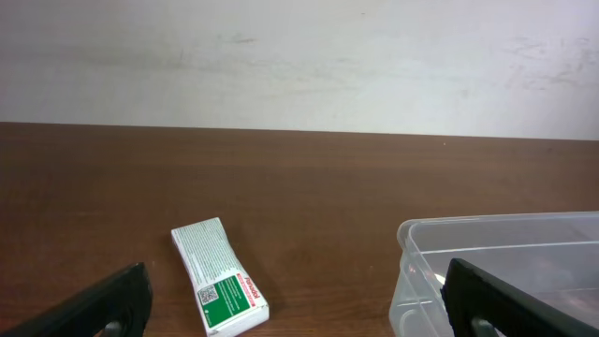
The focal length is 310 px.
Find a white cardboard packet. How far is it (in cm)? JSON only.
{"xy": [229, 299], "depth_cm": 24.7}
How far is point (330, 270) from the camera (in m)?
0.321
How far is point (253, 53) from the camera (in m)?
0.556
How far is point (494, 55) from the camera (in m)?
0.605
